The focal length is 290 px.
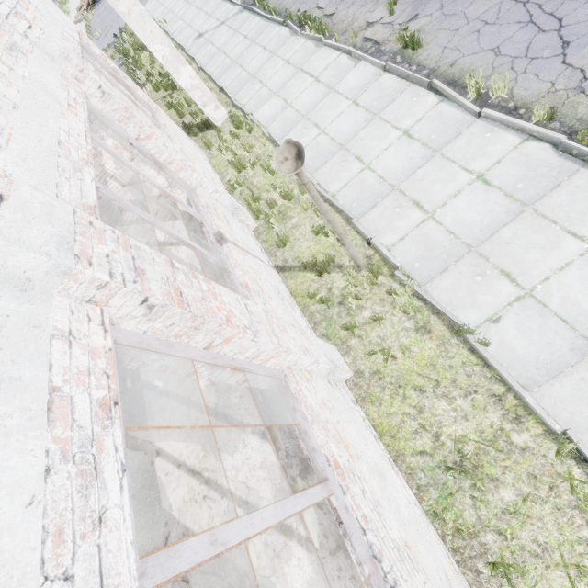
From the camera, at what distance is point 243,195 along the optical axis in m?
8.08

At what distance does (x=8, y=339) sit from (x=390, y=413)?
15.0ft

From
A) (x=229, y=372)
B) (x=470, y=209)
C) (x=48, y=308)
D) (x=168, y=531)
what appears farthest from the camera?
(x=470, y=209)

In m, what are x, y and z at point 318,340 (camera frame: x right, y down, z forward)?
(0.39, 0.74, 4.66)

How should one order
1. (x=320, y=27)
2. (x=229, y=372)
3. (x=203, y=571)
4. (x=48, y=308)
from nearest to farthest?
(x=48, y=308) < (x=229, y=372) < (x=203, y=571) < (x=320, y=27)

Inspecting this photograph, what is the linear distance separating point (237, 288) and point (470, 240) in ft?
12.7

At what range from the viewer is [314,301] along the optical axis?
5938 mm

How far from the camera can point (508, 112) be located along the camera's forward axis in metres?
5.31

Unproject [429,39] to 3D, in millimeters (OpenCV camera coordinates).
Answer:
(3174, -5972, 6887)

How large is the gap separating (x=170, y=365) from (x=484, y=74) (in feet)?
25.2

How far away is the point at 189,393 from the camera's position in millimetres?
5125

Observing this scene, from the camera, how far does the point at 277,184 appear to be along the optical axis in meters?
7.78

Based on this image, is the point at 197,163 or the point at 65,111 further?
the point at 197,163

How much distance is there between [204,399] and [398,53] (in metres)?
8.98

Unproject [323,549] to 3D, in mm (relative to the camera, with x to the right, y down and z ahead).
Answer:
(337, 2891, 3322)

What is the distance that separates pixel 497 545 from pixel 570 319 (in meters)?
2.96

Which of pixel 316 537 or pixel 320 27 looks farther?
pixel 320 27

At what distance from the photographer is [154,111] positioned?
8.52 m

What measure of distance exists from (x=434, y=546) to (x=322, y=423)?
6.67 ft

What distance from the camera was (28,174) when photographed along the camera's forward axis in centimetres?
204

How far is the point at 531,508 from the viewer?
3.47m

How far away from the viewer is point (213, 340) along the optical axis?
2514 millimetres

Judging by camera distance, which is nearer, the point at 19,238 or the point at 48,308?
the point at 19,238
